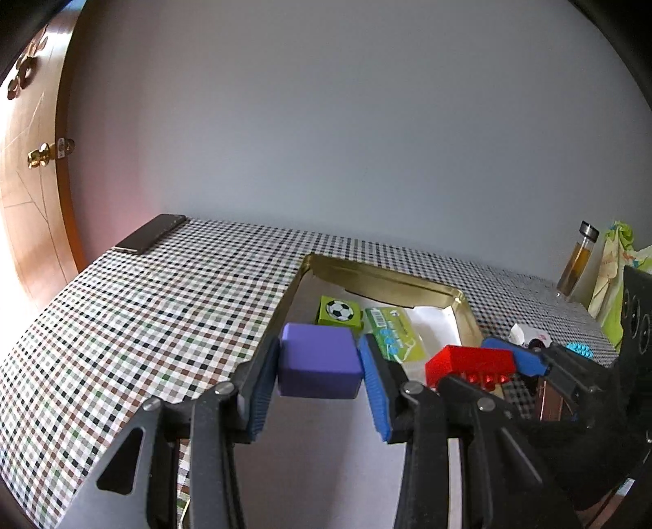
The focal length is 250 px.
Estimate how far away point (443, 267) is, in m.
0.430
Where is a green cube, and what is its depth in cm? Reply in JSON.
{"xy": [338, 313], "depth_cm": 22.0}
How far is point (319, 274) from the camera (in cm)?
29.1
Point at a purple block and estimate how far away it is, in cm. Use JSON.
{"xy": [320, 364], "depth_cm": 10.6}
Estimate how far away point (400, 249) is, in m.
0.464
